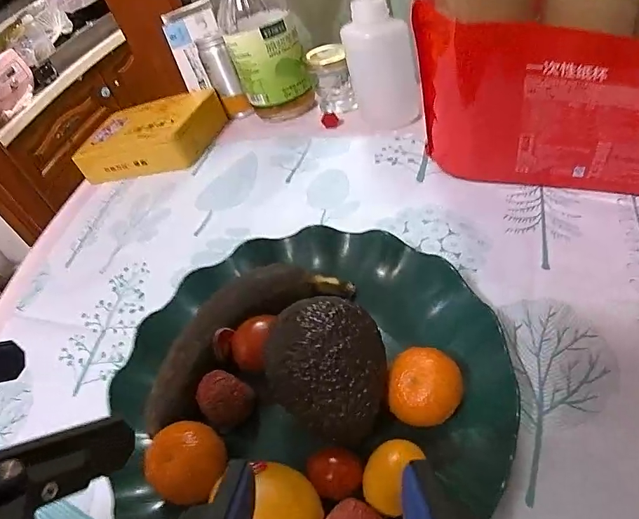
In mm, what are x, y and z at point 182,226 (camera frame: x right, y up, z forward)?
(-124, 34, 379)

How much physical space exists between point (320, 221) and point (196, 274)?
103 mm

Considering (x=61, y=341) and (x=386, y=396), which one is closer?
(x=386, y=396)

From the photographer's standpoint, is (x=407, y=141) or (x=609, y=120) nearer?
(x=609, y=120)

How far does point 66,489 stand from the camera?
3.45 inches

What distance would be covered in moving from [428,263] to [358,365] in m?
0.090

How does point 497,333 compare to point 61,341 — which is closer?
point 497,333

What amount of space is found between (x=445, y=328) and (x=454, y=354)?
17mm

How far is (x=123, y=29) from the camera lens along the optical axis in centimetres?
53.7

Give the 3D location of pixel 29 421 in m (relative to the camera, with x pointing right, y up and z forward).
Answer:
(-0.246, -0.120, 0.280)

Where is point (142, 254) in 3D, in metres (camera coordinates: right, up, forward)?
(-0.160, 0.010, 0.369)

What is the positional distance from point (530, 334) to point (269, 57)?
34.9cm

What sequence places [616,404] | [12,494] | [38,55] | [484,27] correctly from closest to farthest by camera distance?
[12,494]
[616,404]
[484,27]
[38,55]

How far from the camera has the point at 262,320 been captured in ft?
0.791

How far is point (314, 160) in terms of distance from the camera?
1.290ft

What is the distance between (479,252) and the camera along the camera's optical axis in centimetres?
27.9

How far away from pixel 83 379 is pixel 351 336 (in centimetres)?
23.1

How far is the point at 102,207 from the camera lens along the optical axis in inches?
17.97

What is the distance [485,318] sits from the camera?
0.705ft

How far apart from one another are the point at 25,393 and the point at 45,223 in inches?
38.35

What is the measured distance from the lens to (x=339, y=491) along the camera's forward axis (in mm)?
176

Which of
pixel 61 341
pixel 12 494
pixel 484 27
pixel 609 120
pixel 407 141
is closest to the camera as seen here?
pixel 12 494

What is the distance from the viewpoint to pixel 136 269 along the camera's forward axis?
357 millimetres
